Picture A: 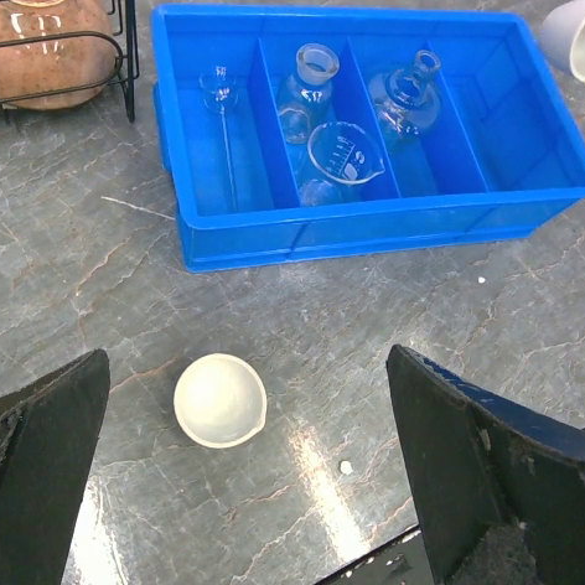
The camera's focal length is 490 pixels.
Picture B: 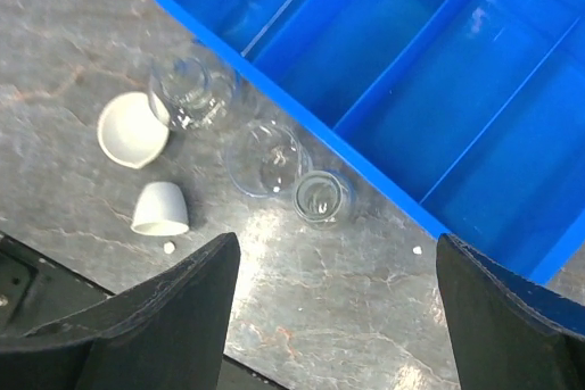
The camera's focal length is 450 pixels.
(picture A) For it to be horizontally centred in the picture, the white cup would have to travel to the left.
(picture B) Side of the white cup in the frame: left.
